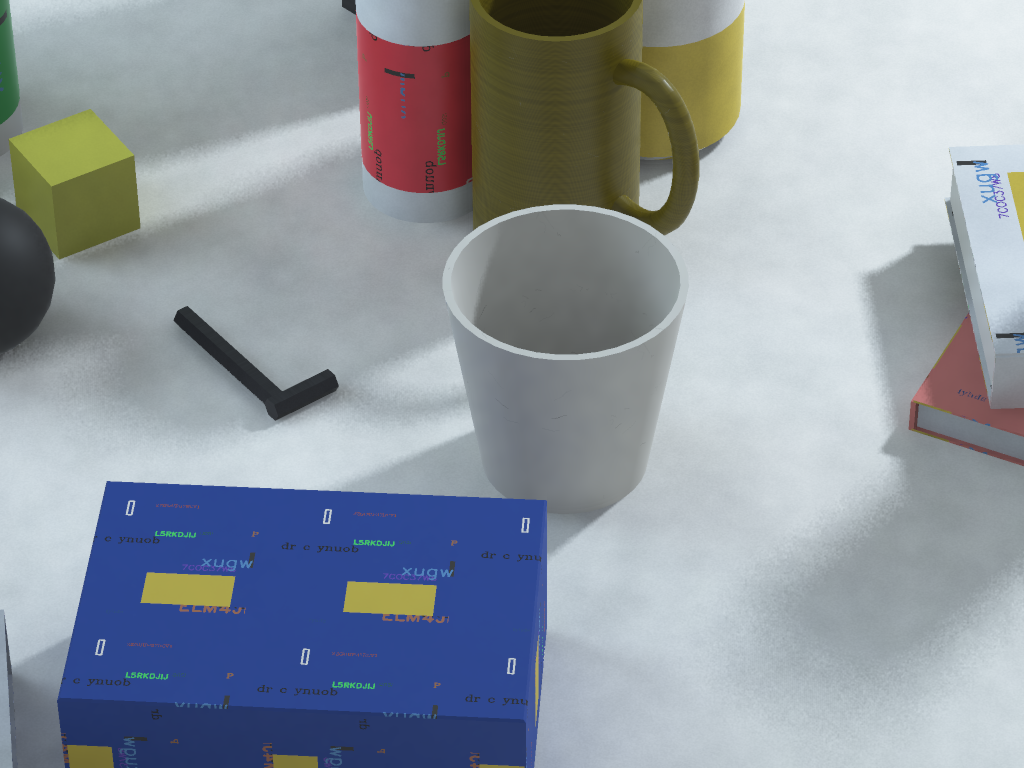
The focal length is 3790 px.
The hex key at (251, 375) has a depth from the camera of 1.41 m.
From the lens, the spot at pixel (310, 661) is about 1.22 m away.
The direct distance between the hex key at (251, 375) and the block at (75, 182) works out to 0.11 m.
